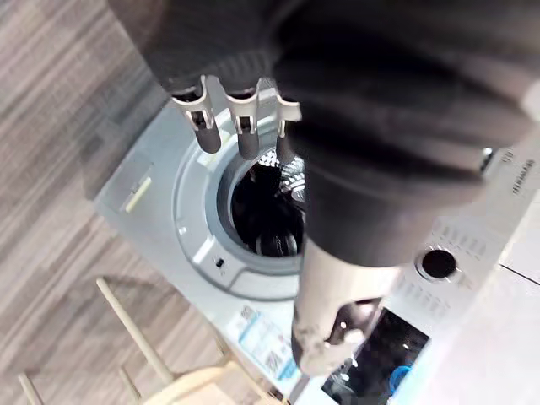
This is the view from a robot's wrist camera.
the point at column 319, row 153 depth value: 78mm
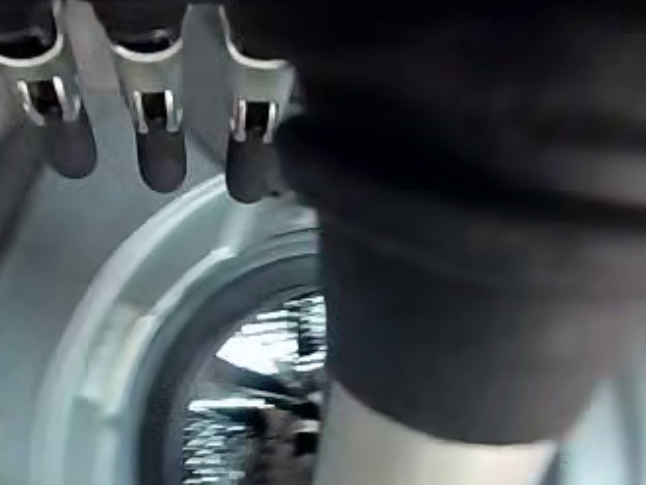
the point at column 454, row 399 depth value: 71mm
